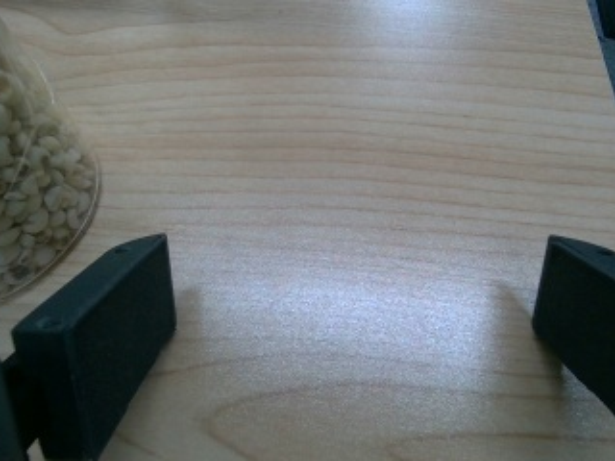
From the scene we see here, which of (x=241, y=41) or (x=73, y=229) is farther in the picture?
(x=241, y=41)

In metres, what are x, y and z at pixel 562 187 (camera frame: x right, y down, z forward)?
(0.072, -0.012, 0.116)

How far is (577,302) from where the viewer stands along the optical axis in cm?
7.6

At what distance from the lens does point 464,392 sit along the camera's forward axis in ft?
0.300

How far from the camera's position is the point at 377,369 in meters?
0.094

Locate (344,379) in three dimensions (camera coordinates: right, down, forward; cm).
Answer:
(0.8, 3.3, 9.3)

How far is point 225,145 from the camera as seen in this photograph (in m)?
0.126

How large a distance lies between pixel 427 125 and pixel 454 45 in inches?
1.57

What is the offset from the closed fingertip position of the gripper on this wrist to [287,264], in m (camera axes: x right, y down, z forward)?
(-0.016, 0.000, -0.005)

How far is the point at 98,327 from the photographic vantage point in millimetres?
63

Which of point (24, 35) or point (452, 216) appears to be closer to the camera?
point (452, 216)

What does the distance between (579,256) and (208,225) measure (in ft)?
0.281

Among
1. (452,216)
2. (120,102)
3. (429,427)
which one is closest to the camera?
(429,427)

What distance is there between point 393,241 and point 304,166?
34 millimetres

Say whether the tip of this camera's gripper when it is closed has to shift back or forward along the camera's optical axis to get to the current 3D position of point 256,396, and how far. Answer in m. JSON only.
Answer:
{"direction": "back", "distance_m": 0.020}

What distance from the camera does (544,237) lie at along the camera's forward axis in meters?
0.109

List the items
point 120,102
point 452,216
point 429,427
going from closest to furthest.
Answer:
1. point 429,427
2. point 452,216
3. point 120,102

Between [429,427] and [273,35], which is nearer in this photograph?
[429,427]

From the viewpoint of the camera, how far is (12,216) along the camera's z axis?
91mm

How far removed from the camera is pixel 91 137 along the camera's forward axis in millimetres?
129

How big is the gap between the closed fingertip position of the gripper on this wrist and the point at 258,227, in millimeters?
26

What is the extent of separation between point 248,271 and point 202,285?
0.012 metres

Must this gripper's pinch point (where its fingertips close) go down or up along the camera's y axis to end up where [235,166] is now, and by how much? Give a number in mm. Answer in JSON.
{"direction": "up", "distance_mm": 27}

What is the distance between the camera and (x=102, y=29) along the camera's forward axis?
6.00 inches

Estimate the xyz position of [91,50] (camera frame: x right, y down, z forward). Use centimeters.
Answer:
(-7.6, -6.3, 14.7)

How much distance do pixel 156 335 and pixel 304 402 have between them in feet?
0.116

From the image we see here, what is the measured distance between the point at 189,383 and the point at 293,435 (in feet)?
0.085
